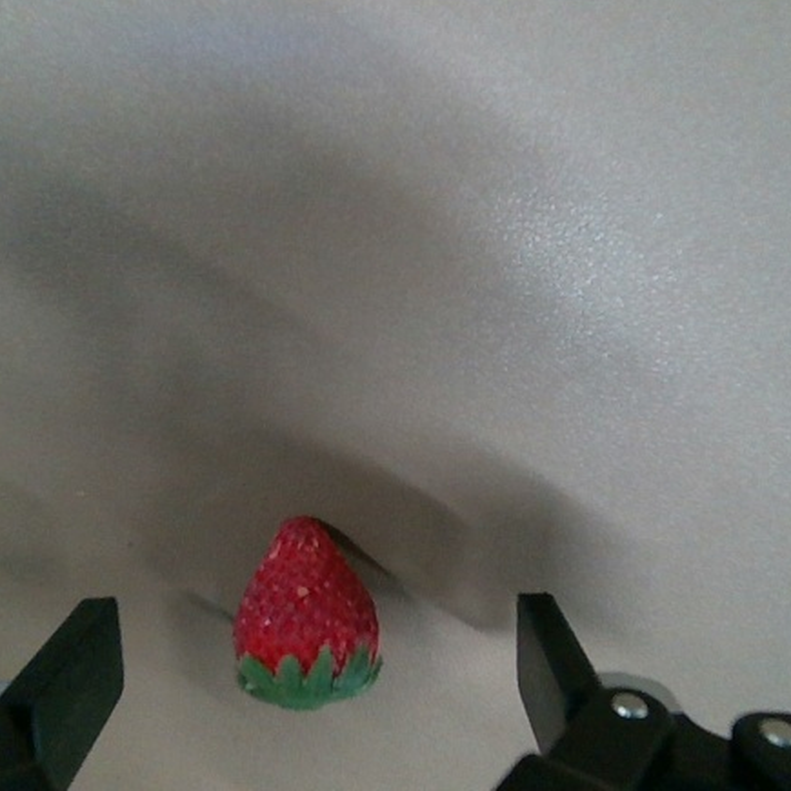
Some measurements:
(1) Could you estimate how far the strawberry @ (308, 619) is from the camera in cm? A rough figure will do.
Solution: Its depth is about 13 cm.
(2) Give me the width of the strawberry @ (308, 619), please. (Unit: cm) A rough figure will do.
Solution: It's about 3 cm across.
